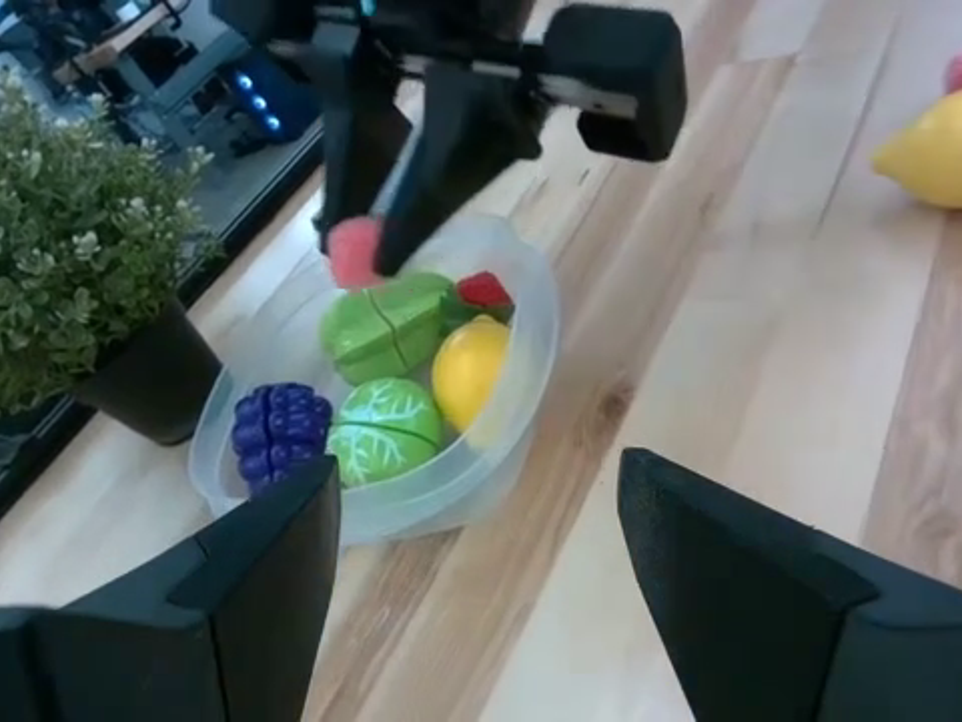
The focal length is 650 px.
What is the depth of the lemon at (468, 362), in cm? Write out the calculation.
Real span ≈ 4.7 cm
Edge pixels: (444, 416), (489, 317)
Span in the image = sqrt((489 - 444)^2 + (416 - 317)^2) = 109 px
Depth = focal length * real span / span in the image = 650 * 4.7 / 109 = 28.0 cm
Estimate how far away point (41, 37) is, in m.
3.195
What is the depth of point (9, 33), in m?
3.252
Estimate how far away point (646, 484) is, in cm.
9.4
